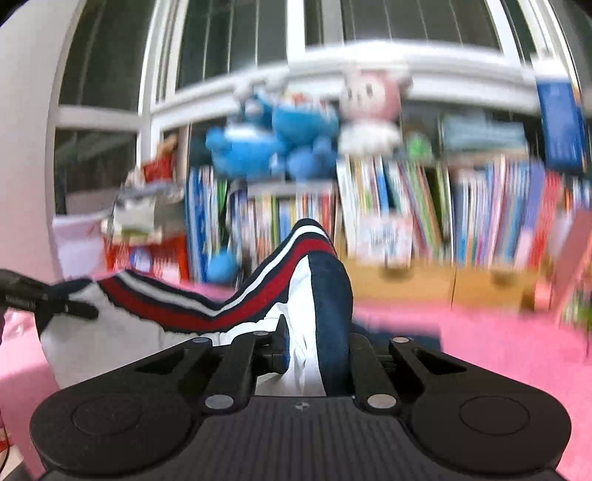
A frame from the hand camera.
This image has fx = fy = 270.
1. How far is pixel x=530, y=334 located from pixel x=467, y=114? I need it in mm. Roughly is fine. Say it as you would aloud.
five hundred fifty-three millimetres
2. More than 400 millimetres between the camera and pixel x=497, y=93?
yes
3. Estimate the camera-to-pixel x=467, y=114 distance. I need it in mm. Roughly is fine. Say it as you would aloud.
five hundred sixty-one millimetres
